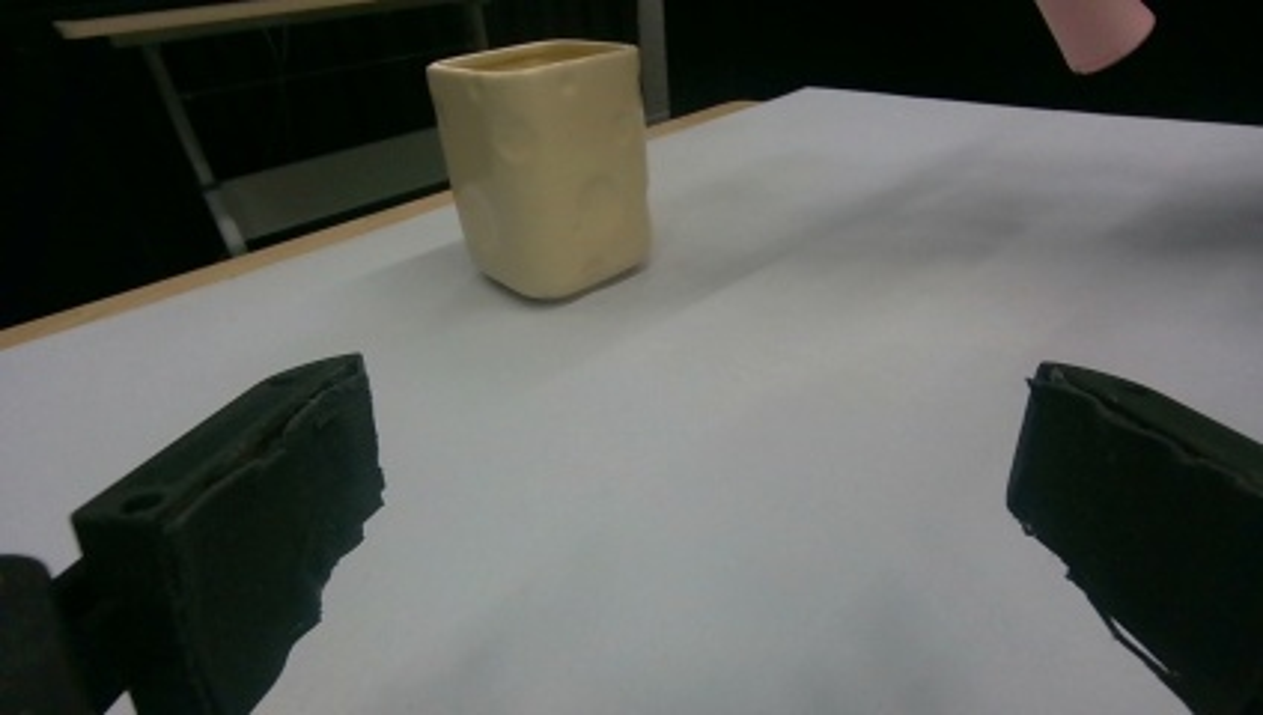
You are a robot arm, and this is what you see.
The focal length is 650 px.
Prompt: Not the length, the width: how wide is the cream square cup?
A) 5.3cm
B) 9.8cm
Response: B) 9.8cm

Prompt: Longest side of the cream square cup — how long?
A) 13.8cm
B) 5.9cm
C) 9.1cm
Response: A) 13.8cm

